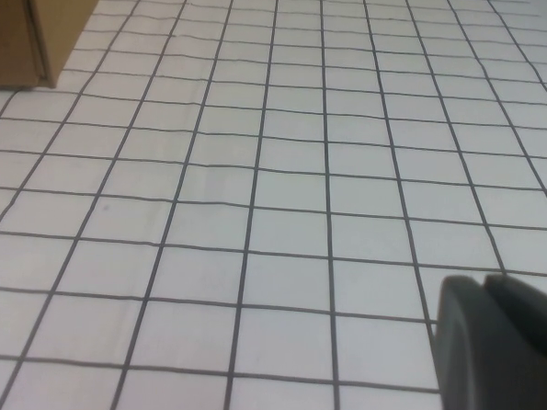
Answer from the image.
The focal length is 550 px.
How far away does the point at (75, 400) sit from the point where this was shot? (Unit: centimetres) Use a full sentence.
Measured from the camera, the point at (75, 400) is 23.9 cm away.
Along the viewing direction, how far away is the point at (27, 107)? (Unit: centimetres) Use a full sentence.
The point at (27, 107) lies at roughly 41.6 cm from the camera.
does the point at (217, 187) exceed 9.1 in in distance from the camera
Yes
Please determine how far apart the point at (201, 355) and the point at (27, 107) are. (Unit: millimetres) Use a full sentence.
The distance from the point at (201, 355) to the point at (27, 107) is 261 mm.
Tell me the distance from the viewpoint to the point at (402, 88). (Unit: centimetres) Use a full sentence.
Relative to the camera, the point at (402, 88) sits at a depth of 46.5 cm.
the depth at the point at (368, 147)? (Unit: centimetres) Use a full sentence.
The depth of the point at (368, 147) is 39.7 cm.
